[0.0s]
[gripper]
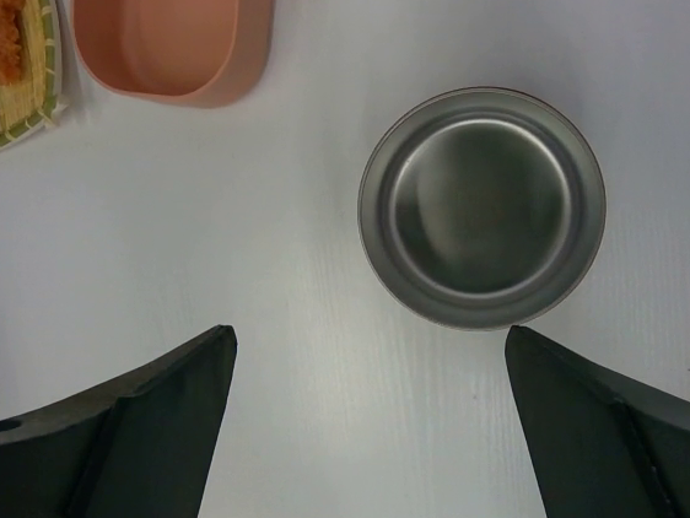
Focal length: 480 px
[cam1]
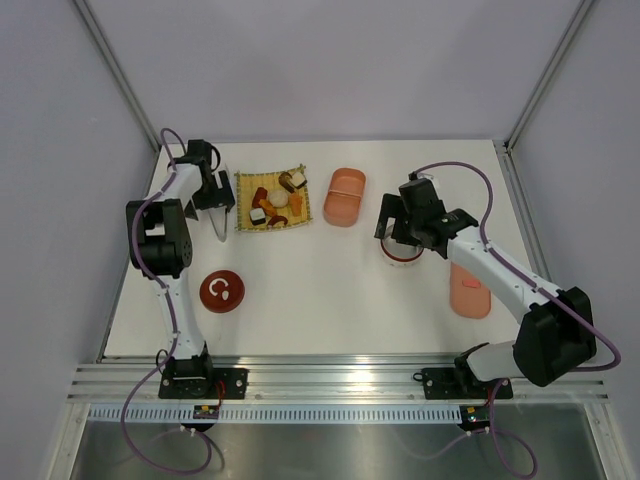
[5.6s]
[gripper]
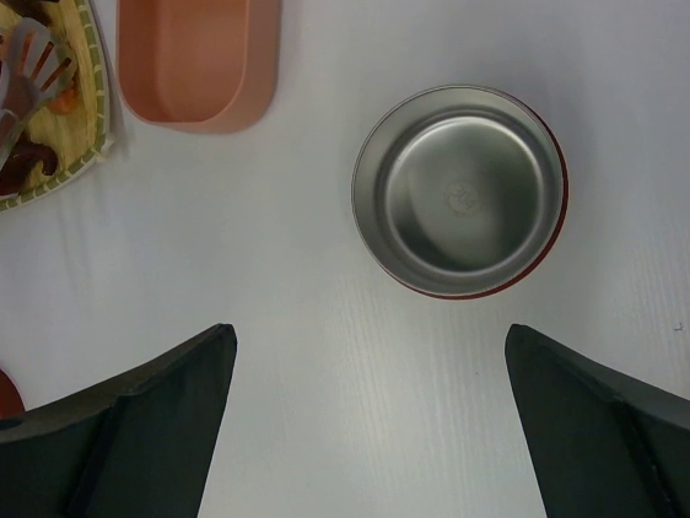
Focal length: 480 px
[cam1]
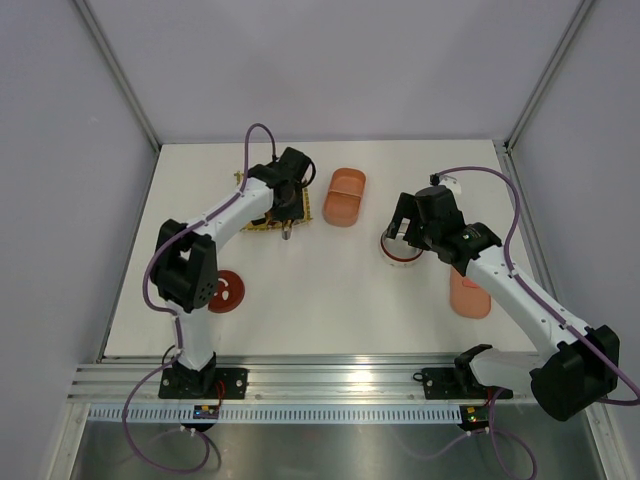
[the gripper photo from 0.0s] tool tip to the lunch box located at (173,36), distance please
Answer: 24.8 cm
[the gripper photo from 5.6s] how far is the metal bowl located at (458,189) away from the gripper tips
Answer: 17.1 cm
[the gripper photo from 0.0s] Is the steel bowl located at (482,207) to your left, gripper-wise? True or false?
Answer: False
